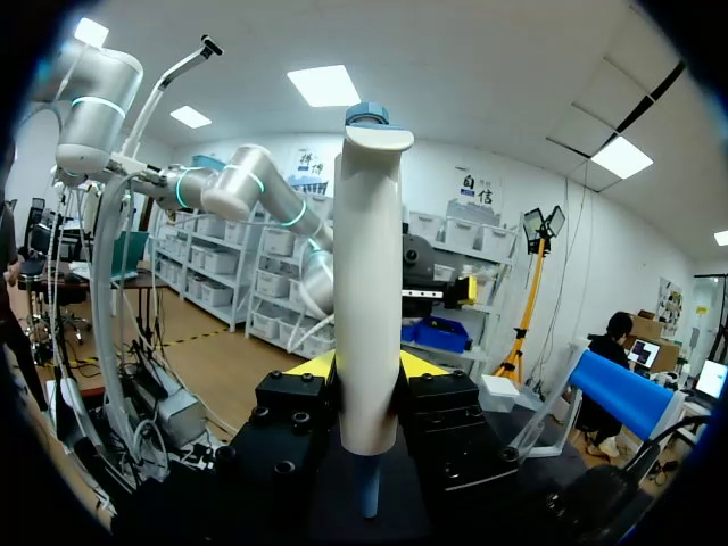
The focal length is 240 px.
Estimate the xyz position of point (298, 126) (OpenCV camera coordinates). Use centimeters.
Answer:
(-94.1, -185.7, 273.4)

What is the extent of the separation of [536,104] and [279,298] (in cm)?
292.0

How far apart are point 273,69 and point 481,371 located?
3411 mm

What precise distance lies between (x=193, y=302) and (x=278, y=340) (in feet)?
4.900

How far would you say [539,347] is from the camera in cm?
201.2

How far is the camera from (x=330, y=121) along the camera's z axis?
2.511 meters

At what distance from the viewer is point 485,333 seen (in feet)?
6.981

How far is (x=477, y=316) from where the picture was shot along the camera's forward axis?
2252mm

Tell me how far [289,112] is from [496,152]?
8.212 feet

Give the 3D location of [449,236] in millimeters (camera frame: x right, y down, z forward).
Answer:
(672, -246, 1908)

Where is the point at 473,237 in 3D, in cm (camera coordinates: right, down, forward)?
(87.4, -23.7, 186.1)

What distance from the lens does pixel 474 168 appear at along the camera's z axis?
231.8cm

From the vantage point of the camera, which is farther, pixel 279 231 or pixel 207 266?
pixel 207 266

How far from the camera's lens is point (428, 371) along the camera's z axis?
7.5 cm

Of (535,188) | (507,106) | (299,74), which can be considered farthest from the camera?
(535,188)

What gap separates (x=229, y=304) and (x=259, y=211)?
129.6 centimetres

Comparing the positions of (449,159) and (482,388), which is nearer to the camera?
(482,388)

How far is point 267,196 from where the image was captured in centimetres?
55.8

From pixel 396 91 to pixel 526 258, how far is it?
2078 millimetres

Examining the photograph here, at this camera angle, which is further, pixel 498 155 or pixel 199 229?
pixel 199 229

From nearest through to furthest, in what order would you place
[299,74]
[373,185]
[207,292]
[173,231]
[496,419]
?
[373,185], [496,419], [299,74], [207,292], [173,231]

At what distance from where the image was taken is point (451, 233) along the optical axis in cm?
190.2

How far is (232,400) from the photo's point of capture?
1.224 meters
